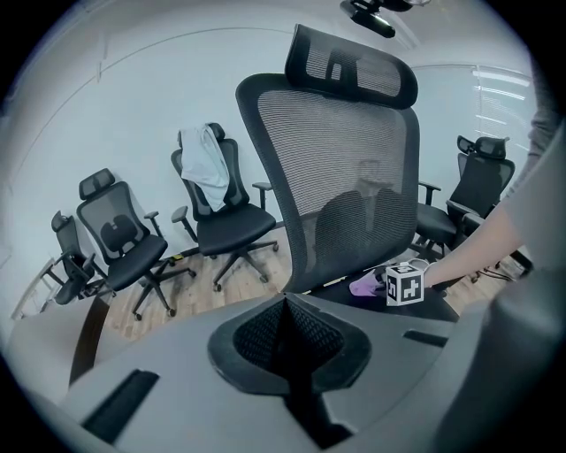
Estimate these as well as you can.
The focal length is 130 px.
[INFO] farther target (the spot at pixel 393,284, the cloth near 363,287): The cloth near 363,287
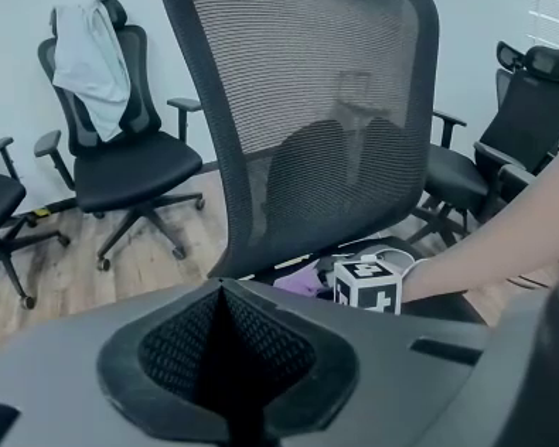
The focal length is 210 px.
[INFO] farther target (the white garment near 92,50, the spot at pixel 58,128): The spot at pixel 58,128
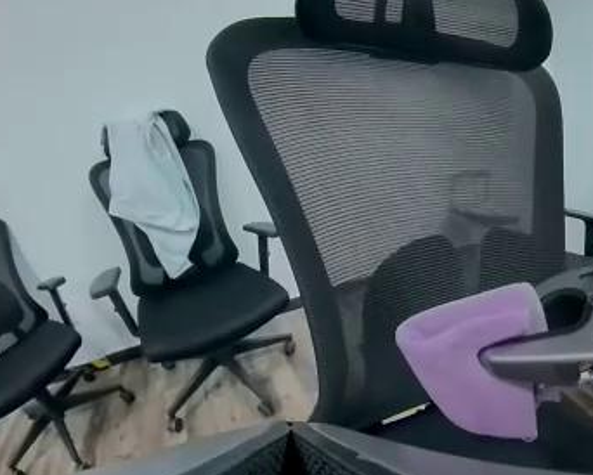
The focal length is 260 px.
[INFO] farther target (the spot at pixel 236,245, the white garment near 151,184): The spot at pixel 236,245
